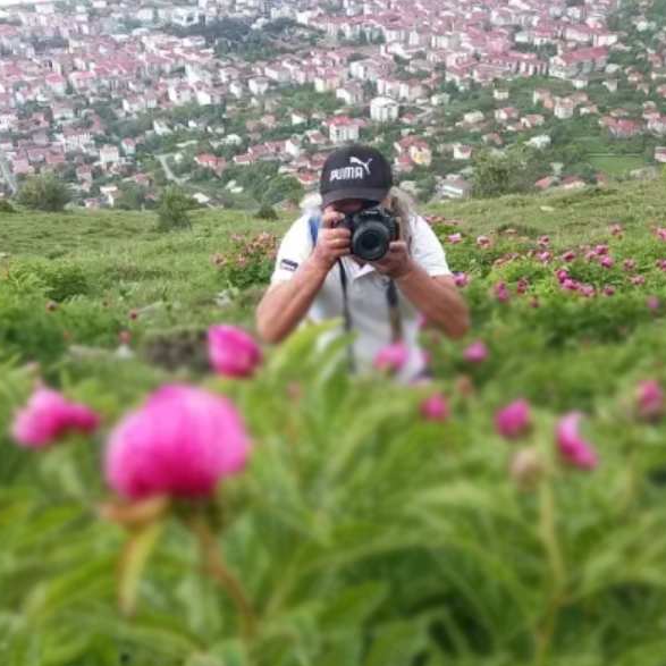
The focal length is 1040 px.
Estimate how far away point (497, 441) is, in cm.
169.0
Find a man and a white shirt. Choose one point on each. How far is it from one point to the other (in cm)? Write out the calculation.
Man: pixel (359, 281), depth ≈ 268.9 cm
White shirt: pixel (365, 292), depth ≈ 259.6 cm
Offset across the image ≈ 3.8 cm
Depth offset = 268.9 - 259.6 = 9.3 cm
Total distance = sqrt(offset across the image^2 + depth offset^2) = sqrt(3.8^2 + 9.3^2) = 10.0 cm
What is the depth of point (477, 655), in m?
1.896
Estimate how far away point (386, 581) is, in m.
1.801
